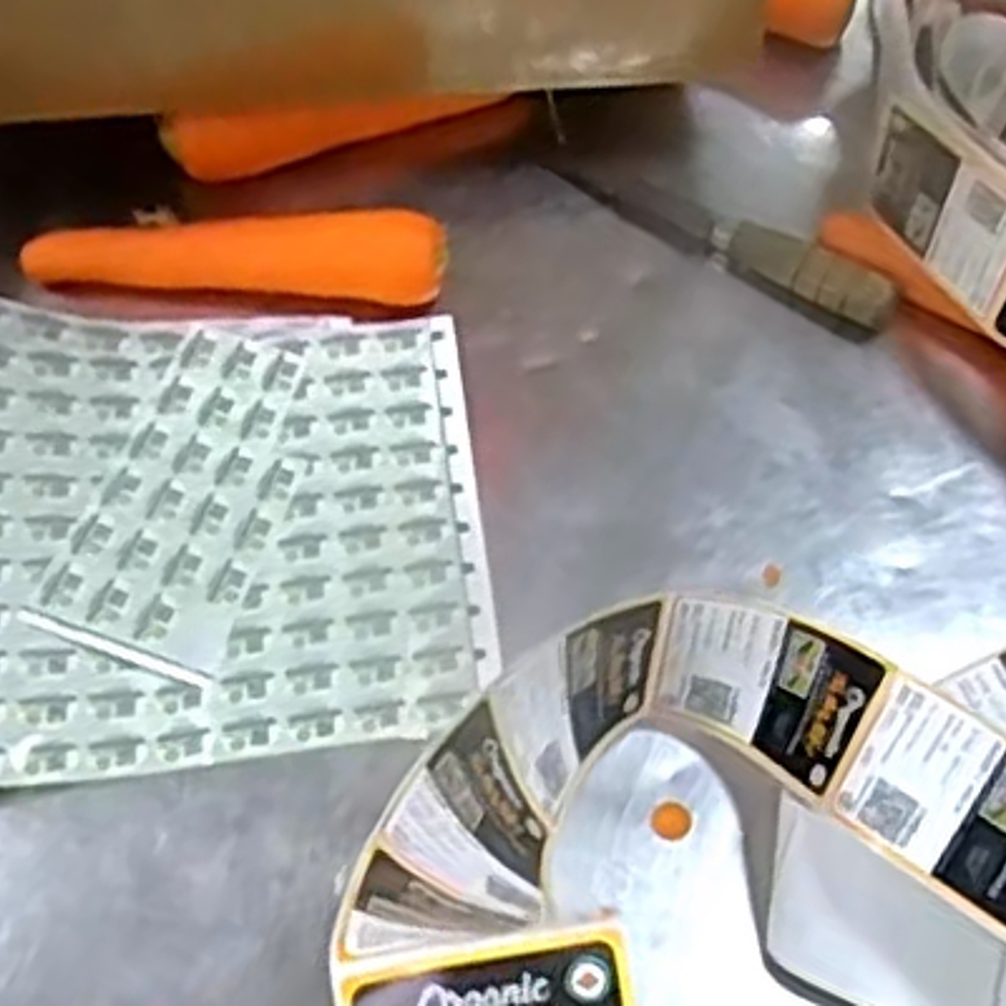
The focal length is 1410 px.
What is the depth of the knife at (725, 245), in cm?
71.6
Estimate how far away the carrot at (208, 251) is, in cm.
69.2
